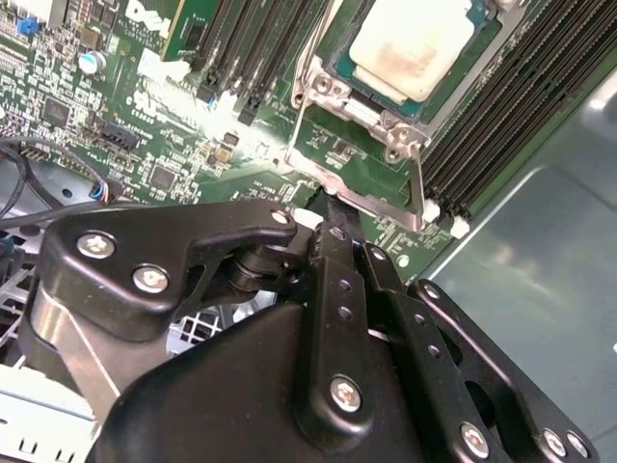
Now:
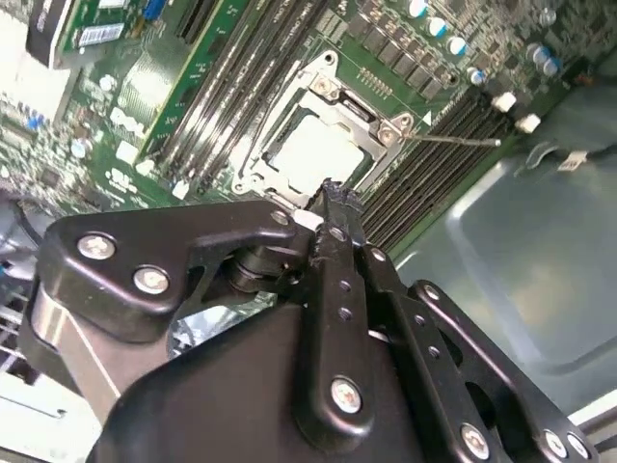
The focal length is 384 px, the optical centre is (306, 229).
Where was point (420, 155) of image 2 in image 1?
[551, 21]
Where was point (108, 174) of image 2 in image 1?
[129, 100]
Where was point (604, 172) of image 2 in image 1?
out of view
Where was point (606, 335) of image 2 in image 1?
out of view
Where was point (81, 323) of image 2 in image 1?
on the gripper
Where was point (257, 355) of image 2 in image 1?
on the gripper
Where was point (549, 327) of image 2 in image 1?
out of view
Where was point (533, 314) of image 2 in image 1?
out of view
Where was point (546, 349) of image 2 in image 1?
out of view
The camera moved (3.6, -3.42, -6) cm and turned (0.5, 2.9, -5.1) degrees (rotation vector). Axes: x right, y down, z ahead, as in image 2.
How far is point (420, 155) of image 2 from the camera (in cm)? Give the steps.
Same point in image 1: (551, 21)
Lens distortion: small
With the camera's turn undone = (551, 21) rotated by (-0.5, -2.9, 5.1) degrees = (540, 53)
Disparity in x = 540 − 420 = 120 px
Pixels from centre = 540 − 306 = 234 px
Depth = (focal length × move right − pixels from centre × move ahead) ÷ disparity = (384 × 3.6 − 234 × (-6)) ÷ 120 = (1382.4 − (-1404)) ÷ 120 = 2786.4 ÷ 120 = 23.2 cm
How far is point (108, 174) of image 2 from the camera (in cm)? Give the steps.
Same point in image 1: (129, 100)
Lens distortion: small
With the camera's turn undone = (129, 100) rotated by (-0.5, -2.9, 5.1) degrees = (118, 84)
Disparity in y = 84 − 174 = -90 px
Pixels from centre = 84 − 229 = -145 px
Depth = (focal length × move down − pixels from centre × move ahead) ÷ disparity = (384 × (-3.42) − (-145) × (-6)) ÷ (-90) = (-1313.28 − 870) ÷ (-90) = -2183.28 ÷ (-90) = 24.3 cm
